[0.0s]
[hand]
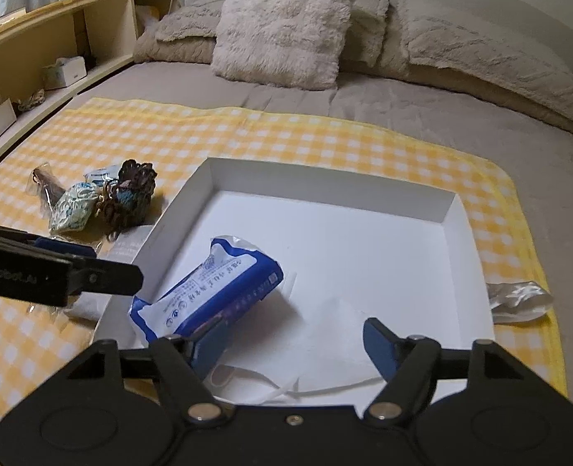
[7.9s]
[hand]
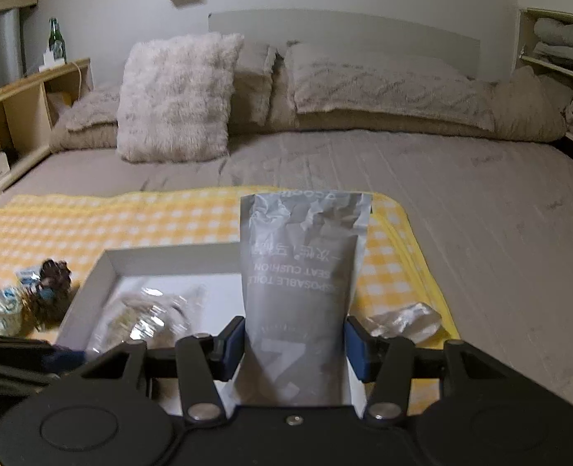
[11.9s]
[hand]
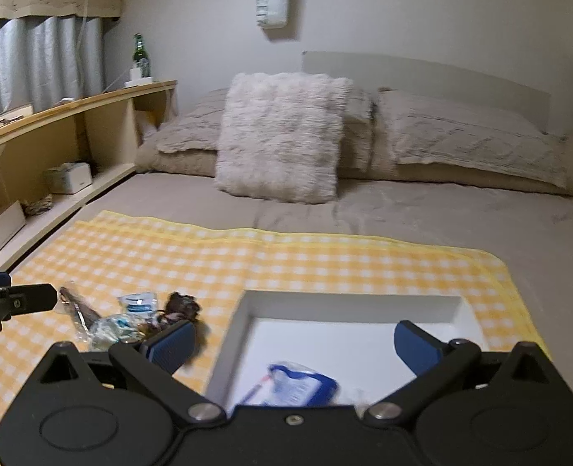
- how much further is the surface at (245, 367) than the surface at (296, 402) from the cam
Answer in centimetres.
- The distance from the camera to the surface at (245, 367) exceeds that to the surface at (296, 402) by 11.3 centimeters.
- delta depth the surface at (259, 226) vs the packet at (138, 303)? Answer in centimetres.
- The offset in depth of the surface at (259, 226) relative to the packet at (138, 303) is 23.2 centimeters.
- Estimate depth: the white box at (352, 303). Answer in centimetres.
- The distance between the lens and the white box at (352, 303) is 40.8 centimeters.
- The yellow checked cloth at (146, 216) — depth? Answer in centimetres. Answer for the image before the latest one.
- The z-distance from the camera to the yellow checked cloth at (146, 216) is 54.7 centimeters.
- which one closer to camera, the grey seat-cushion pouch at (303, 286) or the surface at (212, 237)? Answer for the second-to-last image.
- Looking at the grey seat-cushion pouch at (303, 286) and the surface at (212, 237), the camera sits closer to the grey seat-cushion pouch at (303, 286).
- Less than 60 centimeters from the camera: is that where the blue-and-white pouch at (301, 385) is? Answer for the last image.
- Yes.
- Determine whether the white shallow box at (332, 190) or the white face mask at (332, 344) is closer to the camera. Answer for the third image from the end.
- From the camera's viewpoint, the closer of the white shallow box at (332, 190) and the white face mask at (332, 344) is the white face mask.
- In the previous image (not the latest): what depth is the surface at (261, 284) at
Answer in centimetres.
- Along the camera's viewing axis, the surface at (261, 284) is 12.8 centimeters out.
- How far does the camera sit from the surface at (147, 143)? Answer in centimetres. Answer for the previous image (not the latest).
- The camera is separated from the surface at (147, 143) by 72.7 centimeters.
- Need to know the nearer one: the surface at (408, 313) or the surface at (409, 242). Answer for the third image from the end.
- Between the surface at (408, 313) and the surface at (409, 242), the one that comes first in depth is the surface at (408, 313).
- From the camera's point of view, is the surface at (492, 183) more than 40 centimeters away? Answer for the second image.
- Yes.
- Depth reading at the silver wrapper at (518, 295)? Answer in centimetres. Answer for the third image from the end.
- From where the picture was taken, the silver wrapper at (518, 295) is about 26.1 centimeters away.
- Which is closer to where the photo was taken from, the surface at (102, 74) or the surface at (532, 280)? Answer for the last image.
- Between the surface at (532, 280) and the surface at (102, 74), the nearer to the camera turns out to be the surface at (532, 280).
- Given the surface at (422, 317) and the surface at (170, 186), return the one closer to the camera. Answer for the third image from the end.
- Of the surface at (422, 317) and the surface at (170, 186), the shallower in depth is the surface at (422, 317).
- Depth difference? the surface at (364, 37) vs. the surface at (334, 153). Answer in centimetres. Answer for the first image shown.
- The offset in depth of the surface at (364, 37) relative to the surface at (334, 153) is 23.9 centimeters.
